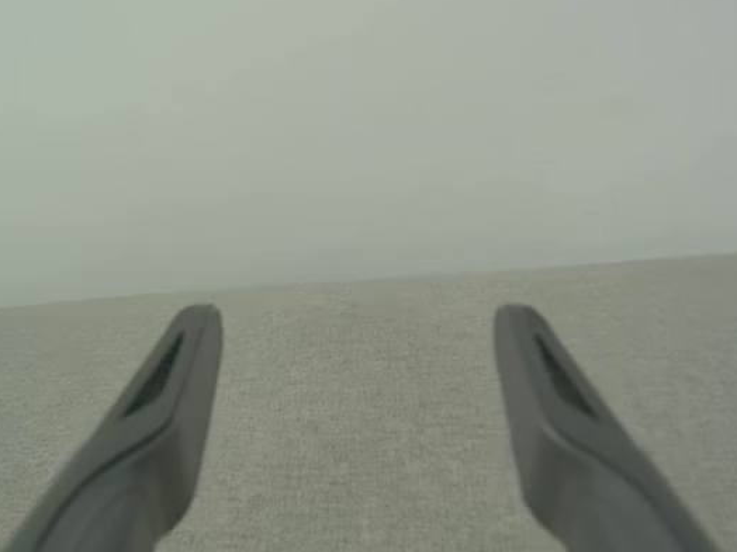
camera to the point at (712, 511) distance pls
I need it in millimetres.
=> 265
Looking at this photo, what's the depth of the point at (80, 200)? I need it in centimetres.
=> 68.1
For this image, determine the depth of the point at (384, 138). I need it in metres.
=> 0.629
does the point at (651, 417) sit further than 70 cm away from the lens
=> no
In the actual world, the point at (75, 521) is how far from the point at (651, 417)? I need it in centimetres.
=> 29.4
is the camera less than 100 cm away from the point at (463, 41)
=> yes
